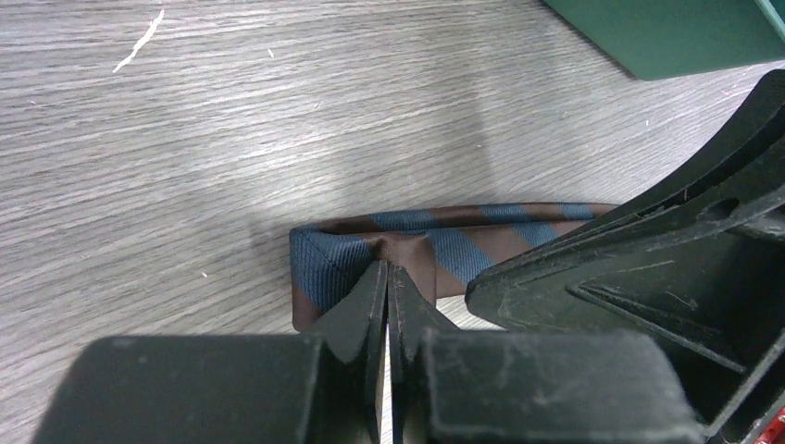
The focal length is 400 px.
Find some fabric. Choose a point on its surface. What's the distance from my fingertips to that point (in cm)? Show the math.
Where the fingertips would meet: pixel (383, 272), depth ≈ 14.9 cm
Fabric: pixel (445, 242), depth ≈ 18.3 cm
Ahead = object depth - fingertip depth = 18.3 - 14.9 = 3.4 cm
Right of the fingertips ≈ 2.7 cm
Down from the fingertips ≈ -0.9 cm
Distance = sqrt(ahead^2 + right^2 + down^2) = sqrt(3.4^2 + 2.7^2 + (-0.9)^2) = 4.4 cm
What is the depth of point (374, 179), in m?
0.176
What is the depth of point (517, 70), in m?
0.218
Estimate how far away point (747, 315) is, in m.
0.112
